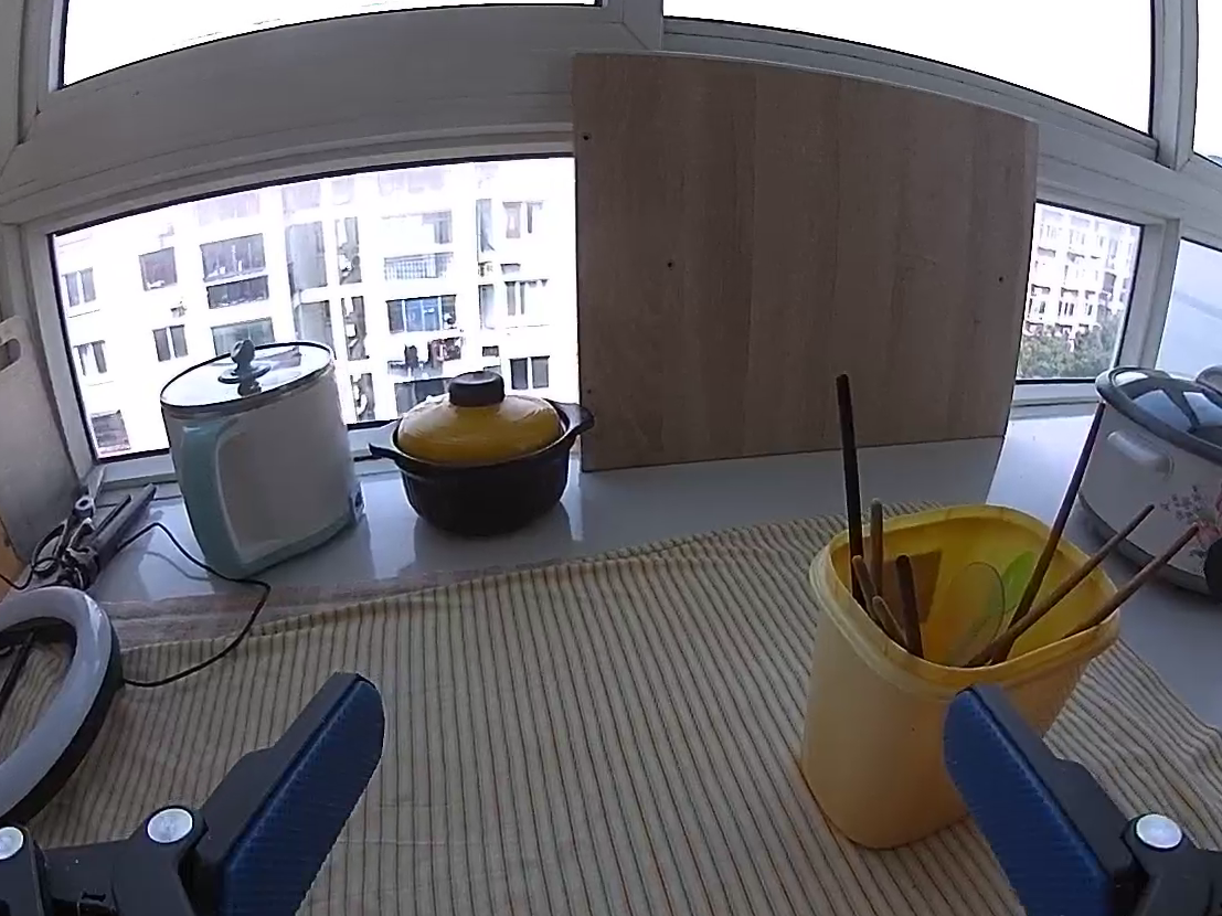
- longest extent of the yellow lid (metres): 0.139
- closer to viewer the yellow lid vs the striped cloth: striped cloth
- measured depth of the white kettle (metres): 0.454
